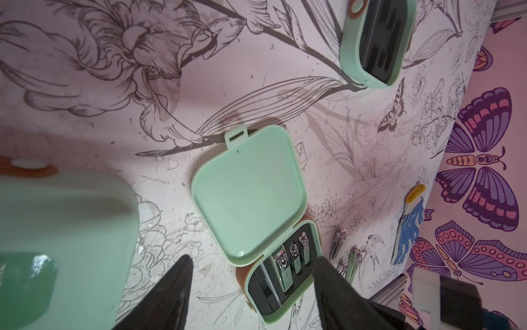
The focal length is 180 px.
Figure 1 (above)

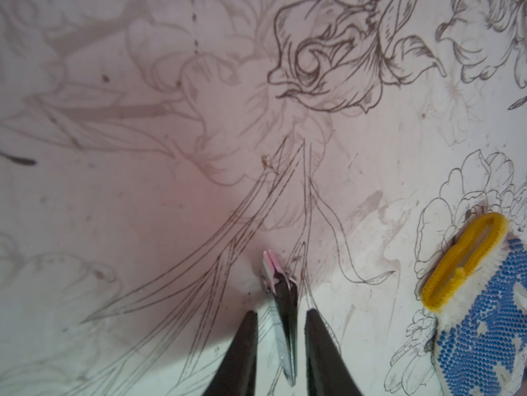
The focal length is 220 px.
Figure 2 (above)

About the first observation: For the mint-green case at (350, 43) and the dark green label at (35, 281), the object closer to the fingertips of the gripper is the dark green label.
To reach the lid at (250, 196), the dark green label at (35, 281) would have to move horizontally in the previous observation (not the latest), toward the right.
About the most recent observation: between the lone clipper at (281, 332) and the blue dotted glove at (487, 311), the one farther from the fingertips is the blue dotted glove.
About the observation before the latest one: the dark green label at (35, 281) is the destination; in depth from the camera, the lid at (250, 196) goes closer
